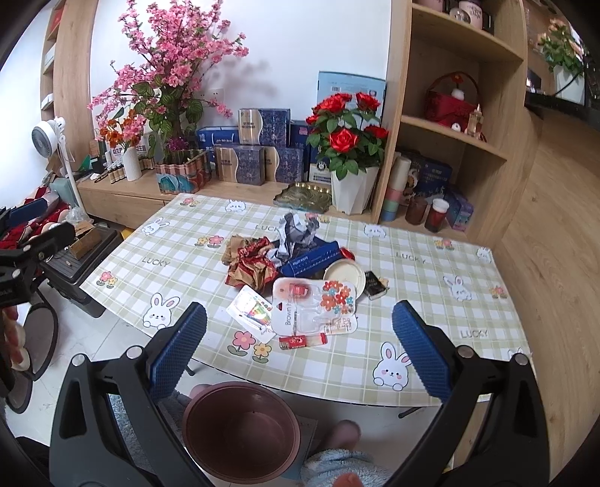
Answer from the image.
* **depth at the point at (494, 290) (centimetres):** 50
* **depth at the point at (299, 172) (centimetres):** 95
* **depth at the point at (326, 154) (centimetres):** 67
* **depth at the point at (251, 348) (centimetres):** 38
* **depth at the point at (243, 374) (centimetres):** 33
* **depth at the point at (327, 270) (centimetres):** 46
